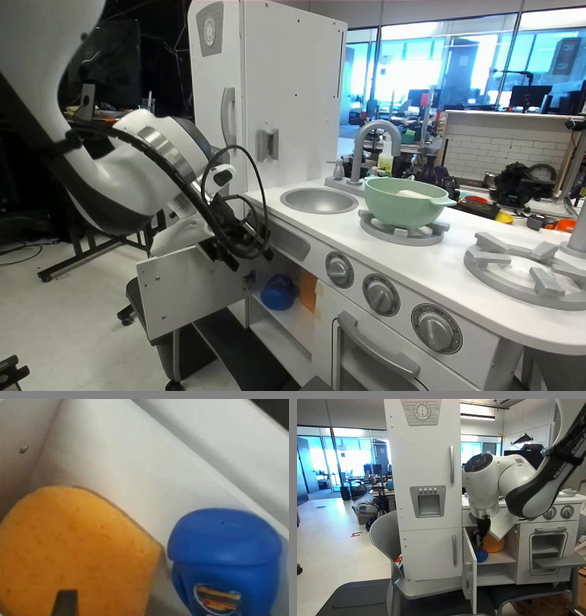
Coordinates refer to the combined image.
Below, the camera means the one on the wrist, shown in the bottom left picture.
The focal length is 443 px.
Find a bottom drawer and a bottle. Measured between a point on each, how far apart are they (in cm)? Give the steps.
Bottom drawer: at (103, 457), depth ≈ 32.6 cm
Bottle: at (227, 583), depth ≈ 26.2 cm
Gap across the image ≈ 11.8 cm
Depth gap = 32.6 - 26.2 = 6.4 cm
Total distance = √(gap across the image² + depth gap²) = √(11.8² + 6.4²) = 13.4 cm
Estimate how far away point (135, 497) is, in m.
0.33
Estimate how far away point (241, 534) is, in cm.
25.8
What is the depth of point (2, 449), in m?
0.29
